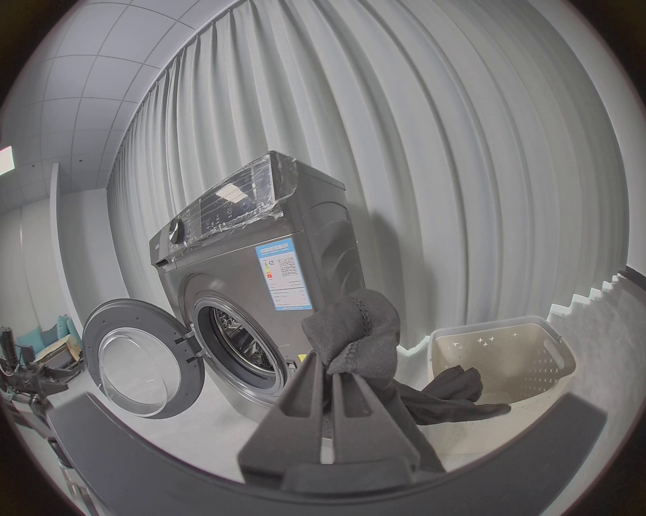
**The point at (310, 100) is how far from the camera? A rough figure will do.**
61 cm

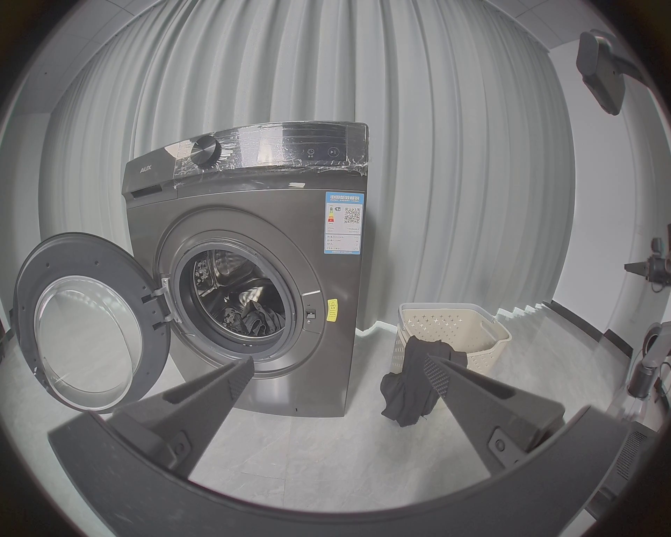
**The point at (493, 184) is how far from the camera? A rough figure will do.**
78 cm

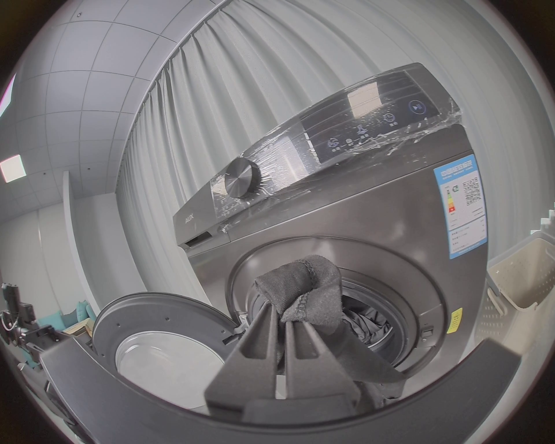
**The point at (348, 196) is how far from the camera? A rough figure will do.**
16 cm

